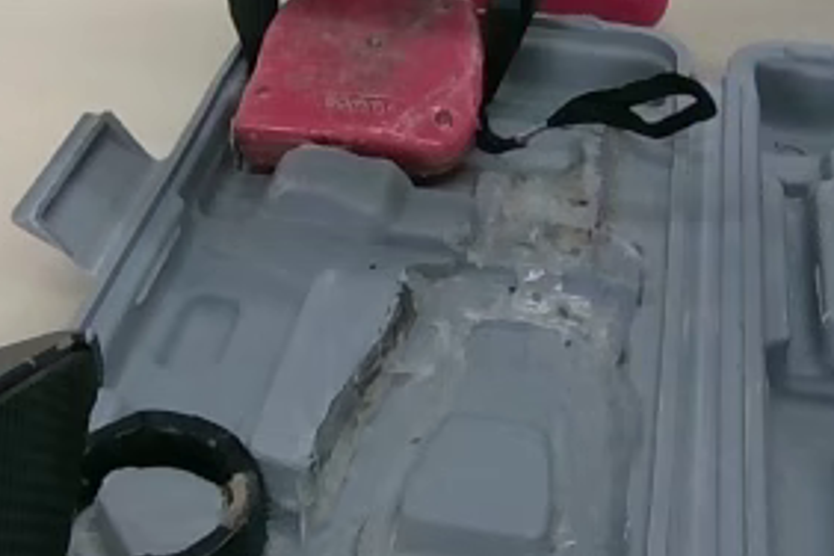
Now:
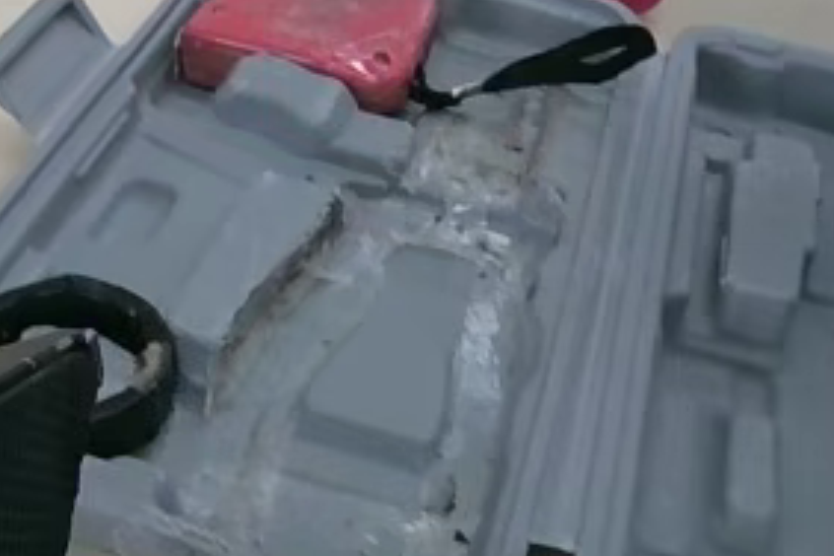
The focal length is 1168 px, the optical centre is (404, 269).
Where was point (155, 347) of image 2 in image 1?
[240, 477]
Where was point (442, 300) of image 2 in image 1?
[529, 377]
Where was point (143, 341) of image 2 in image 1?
[227, 472]
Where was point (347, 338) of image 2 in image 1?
[437, 435]
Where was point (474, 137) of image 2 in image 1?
[536, 197]
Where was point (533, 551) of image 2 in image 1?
out of view
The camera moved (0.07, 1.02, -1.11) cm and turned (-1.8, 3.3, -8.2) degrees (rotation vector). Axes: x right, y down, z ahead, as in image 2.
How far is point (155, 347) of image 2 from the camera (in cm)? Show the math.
In image 1: (240, 477)
Lens distortion: small
With the camera's turn undone = (240, 477) rotated by (1.8, -3.3, 8.2) degrees = (146, 411)
Shift in y = 411 − 347 = 64 px
Pixels from centre = 411 − 269 = 142 px
Depth = (focal length × move down − pixels from centre × move ahead) / shift = (1168 × 1.02 − 142 × (-1.11)) / 64 = (1191.36 − (-157.62)) / 64 = 1348.98 / 64 = 21.1 cm
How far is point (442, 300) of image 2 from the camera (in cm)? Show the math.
In image 1: (529, 377)
Lens distortion: small
With the camera's turn undone = (529, 377) rotated by (1.8, -3.3, 8.2) degrees = (447, 352)
Shift in y = 352 − 300 = 52 px
Pixels from centre = 352 − 269 = 83 px
Depth = (focal length × move down − pixels from centre × move ahead) / shift = (1168 × 1.02 − 83 × (-1.11)) / 52 = (1191.36 − (-92.13)) / 52 = 1283.49 / 52 = 24.7 cm
